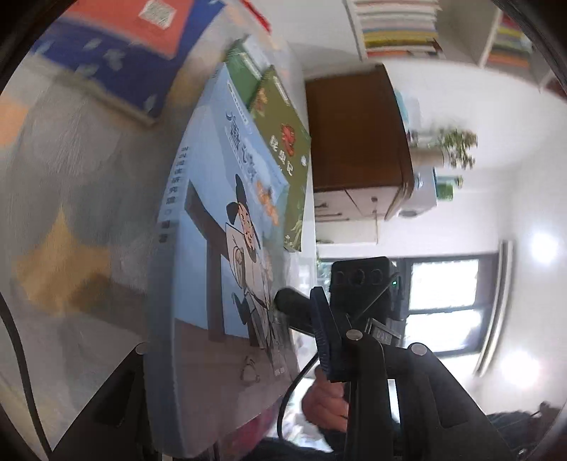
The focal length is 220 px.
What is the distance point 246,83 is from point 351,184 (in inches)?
14.56

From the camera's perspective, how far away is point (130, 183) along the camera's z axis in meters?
0.093

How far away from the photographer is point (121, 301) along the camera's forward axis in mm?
85

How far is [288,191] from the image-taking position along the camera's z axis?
0.258 meters

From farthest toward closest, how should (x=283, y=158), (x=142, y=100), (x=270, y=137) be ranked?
(x=283, y=158), (x=270, y=137), (x=142, y=100)

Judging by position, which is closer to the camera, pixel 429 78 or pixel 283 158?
pixel 283 158

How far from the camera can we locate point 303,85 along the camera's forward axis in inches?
18.12

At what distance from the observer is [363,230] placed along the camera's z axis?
5.464 ft

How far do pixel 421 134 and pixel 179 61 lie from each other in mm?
1079

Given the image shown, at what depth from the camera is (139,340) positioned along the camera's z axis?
9.1 cm

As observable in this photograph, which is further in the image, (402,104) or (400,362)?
(402,104)

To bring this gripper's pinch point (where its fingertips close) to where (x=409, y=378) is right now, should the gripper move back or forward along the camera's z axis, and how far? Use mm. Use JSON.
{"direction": "back", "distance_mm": 74}

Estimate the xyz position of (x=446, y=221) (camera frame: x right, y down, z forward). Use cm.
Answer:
(133.2, -11.9, 138.3)

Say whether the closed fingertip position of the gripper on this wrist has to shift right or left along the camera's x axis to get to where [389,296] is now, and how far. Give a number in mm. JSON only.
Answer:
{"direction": "right", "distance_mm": 108}

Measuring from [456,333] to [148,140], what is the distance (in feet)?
8.018

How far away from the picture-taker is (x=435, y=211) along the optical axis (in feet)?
4.608

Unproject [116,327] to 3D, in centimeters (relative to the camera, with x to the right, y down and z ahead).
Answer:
(-8.3, 4.6, 8.0)

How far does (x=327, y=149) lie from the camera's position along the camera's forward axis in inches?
20.22

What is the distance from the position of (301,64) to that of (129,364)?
671 millimetres

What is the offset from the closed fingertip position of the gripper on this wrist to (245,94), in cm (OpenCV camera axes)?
(-3.6, -17.6, 5.1)

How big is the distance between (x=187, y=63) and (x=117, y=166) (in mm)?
105

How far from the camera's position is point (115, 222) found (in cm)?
8.6

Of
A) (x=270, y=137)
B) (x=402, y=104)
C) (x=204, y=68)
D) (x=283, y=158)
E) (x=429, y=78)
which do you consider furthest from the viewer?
(x=402, y=104)

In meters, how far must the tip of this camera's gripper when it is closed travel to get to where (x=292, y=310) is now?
0.027

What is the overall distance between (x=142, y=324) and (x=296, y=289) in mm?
242

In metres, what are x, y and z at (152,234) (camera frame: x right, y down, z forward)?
(-0.073, -0.001, 0.108)

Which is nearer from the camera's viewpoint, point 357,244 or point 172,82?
point 172,82
